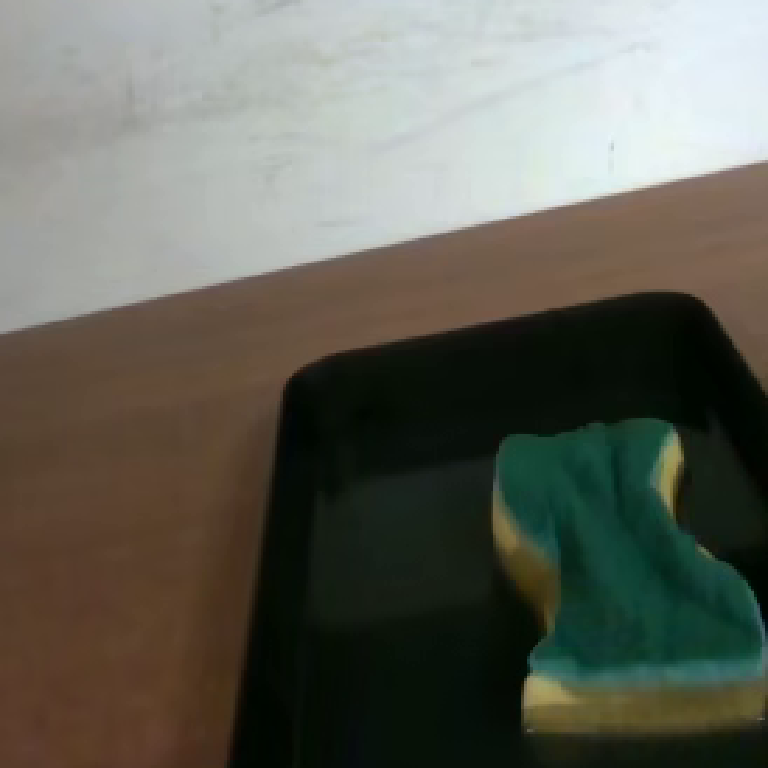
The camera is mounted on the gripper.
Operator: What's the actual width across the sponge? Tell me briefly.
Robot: I'd put it at 2.6 inches.
